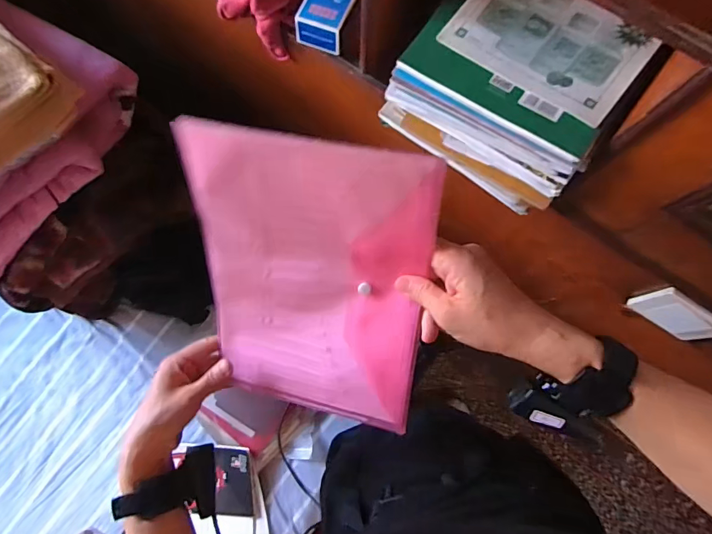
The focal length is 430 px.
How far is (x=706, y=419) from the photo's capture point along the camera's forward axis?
1.022ft

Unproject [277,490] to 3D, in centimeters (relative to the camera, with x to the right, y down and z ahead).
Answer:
(-17.0, 47.7, 89.8)

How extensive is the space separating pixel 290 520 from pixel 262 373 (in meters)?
0.587

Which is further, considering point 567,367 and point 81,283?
point 81,283

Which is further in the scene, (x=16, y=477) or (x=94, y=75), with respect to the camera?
(x=16, y=477)

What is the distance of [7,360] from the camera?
3.192 feet

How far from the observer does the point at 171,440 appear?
1.444 ft

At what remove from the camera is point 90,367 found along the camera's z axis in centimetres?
96.2

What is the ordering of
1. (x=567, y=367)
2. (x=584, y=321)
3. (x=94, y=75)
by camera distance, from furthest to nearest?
(x=584, y=321)
(x=94, y=75)
(x=567, y=367)

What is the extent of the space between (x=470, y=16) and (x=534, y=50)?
7.5 cm

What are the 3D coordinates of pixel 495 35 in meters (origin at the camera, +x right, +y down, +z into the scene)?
(0.143, -0.241, 0.460)

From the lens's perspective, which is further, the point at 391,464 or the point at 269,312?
the point at 391,464

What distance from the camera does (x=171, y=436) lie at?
1.434 ft

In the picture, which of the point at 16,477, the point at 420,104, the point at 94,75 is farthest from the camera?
the point at 16,477

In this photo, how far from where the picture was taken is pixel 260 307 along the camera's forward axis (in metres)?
0.453

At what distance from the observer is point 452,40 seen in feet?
1.522

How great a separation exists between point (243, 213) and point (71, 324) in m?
0.873

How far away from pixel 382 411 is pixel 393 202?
235 millimetres

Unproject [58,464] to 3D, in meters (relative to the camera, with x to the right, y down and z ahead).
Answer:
(-0.684, 0.453, 0.921)

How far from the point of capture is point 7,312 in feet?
3.226

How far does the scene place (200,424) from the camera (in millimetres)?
914

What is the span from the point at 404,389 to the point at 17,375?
102.5cm

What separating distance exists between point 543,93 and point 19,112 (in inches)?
26.40
